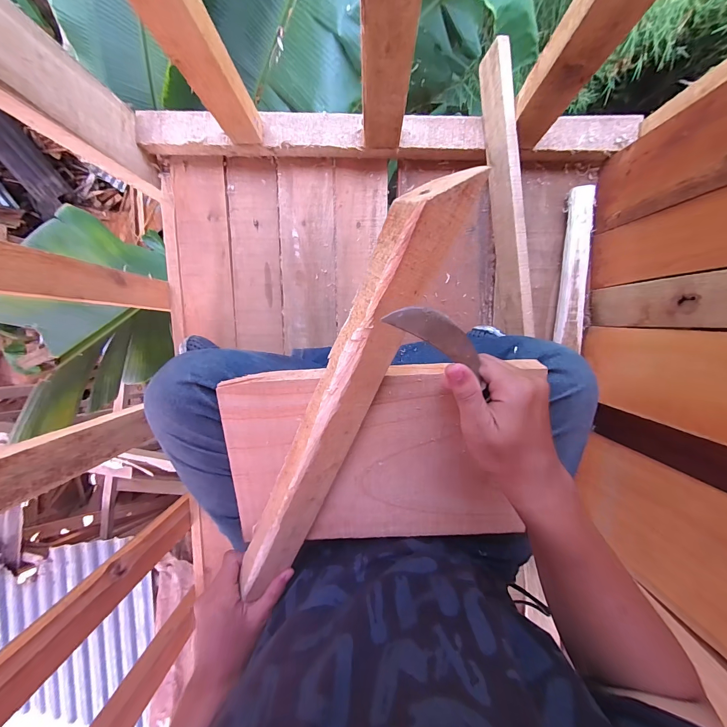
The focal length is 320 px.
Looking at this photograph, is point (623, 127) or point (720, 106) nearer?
point (720, 106)

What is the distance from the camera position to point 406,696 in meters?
0.203

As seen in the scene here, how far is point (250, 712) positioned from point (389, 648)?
0.103m

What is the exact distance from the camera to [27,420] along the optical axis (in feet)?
1.888

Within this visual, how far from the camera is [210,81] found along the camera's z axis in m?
0.360

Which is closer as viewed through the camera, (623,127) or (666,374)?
(666,374)

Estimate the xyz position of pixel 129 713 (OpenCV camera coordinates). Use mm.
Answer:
(-336, 504, 465)

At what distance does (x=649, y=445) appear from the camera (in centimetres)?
45.9

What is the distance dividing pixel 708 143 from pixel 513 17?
3.766 feet

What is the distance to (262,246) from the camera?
1.787ft

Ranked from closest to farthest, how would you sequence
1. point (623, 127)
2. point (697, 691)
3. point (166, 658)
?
point (697, 691), point (623, 127), point (166, 658)

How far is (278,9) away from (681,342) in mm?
1293

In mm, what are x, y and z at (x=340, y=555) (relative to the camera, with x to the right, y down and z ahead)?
(-27, 225, 379)

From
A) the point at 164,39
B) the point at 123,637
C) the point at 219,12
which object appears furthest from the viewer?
the point at 123,637

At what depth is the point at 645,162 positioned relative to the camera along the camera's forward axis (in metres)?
0.420

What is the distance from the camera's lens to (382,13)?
0.925ft

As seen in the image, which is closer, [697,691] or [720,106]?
[697,691]

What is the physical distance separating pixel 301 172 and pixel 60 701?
2.480 m

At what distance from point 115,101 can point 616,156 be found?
0.722m

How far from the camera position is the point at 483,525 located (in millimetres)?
374

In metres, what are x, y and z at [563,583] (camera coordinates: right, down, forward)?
(0.158, 0.174, 0.256)

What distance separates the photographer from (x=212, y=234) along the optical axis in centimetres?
54.0

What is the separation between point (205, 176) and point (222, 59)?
208mm
